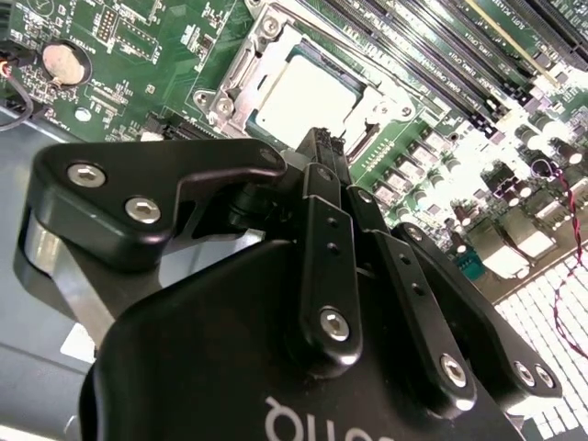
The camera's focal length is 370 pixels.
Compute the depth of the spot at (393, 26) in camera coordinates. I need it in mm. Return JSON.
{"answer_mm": 171}
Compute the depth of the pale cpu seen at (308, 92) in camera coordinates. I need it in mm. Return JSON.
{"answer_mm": 187}
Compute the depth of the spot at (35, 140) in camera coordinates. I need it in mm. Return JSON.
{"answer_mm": 198}
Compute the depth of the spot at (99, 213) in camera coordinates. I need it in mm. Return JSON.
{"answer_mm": 68}
